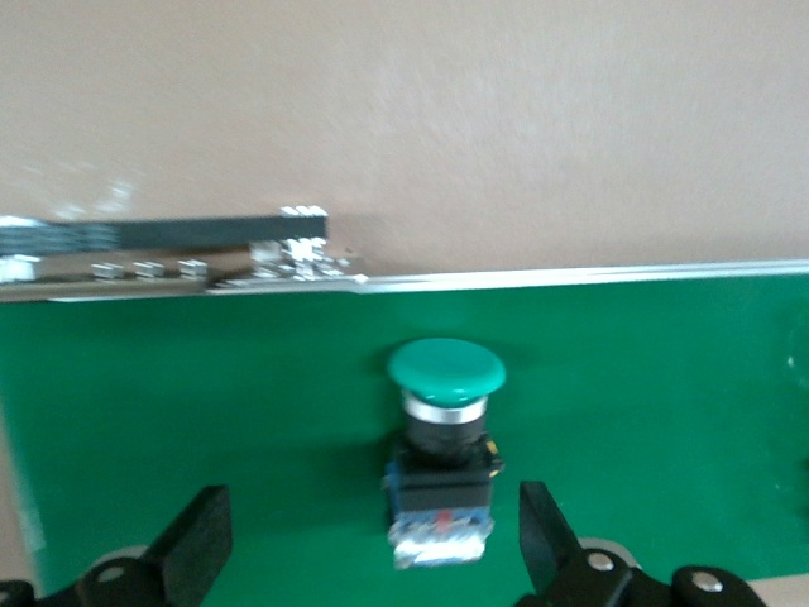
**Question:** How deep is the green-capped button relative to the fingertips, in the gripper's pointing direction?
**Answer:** around 1.2 centimeters

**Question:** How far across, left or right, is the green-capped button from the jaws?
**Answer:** 2.4 centimeters right

